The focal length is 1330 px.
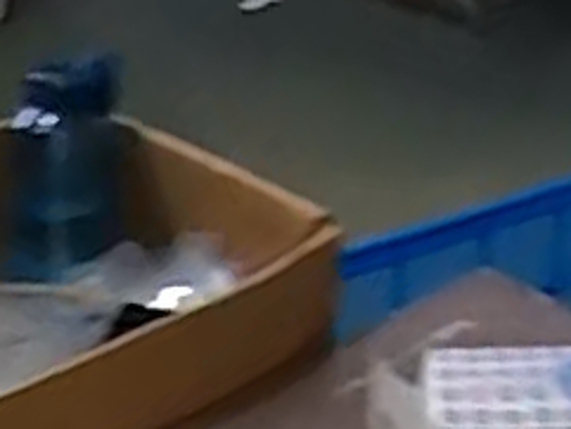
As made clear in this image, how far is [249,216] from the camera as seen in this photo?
133.8 centimetres

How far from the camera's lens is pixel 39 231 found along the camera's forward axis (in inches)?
57.65

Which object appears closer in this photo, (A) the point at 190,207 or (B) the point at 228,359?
(B) the point at 228,359

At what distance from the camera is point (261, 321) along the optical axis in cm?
121.0

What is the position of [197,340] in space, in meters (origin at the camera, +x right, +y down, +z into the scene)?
(-0.075, 0.109, 1.176)

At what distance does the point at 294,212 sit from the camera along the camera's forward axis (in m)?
1.31

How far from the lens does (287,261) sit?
4.120 feet

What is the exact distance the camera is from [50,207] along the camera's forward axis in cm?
147.5

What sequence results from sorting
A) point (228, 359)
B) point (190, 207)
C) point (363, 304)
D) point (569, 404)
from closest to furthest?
point (569, 404) < point (228, 359) < point (190, 207) < point (363, 304)

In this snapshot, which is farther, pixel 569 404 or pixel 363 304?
pixel 363 304

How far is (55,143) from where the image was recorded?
4.829 feet

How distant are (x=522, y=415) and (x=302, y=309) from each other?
361 mm

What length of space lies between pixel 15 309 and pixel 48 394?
350mm

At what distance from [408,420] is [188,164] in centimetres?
52.3

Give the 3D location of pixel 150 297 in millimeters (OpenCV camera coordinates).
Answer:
(-145, 90, 1473)

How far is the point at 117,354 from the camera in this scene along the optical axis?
1.12m

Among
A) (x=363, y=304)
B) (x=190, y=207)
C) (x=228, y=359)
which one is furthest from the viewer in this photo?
(x=363, y=304)

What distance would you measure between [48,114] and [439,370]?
67.0 cm

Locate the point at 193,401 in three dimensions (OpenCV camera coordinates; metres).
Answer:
(-0.078, 0.160, 1.158)

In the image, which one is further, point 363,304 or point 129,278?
point 363,304

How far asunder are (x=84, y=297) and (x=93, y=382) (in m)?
0.30

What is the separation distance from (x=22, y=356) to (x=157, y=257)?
0.20m

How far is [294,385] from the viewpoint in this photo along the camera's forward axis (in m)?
1.22
